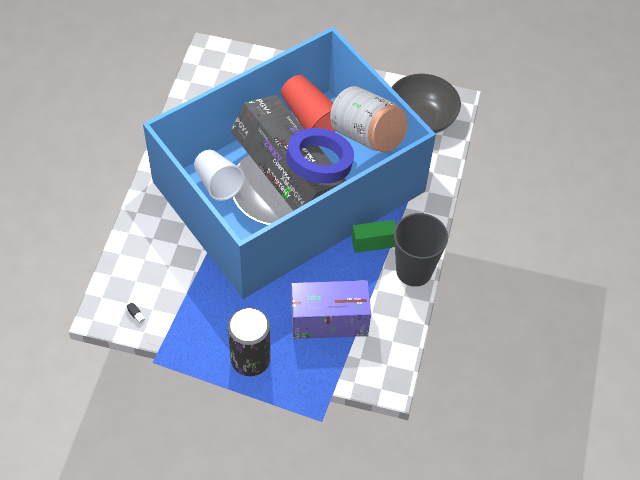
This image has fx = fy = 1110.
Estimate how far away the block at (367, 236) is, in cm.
194.9
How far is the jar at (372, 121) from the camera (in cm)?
196.1
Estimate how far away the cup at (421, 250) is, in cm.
195.8
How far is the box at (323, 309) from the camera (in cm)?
180.7
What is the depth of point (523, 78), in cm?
324.7
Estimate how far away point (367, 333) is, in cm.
186.8
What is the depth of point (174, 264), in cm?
194.4
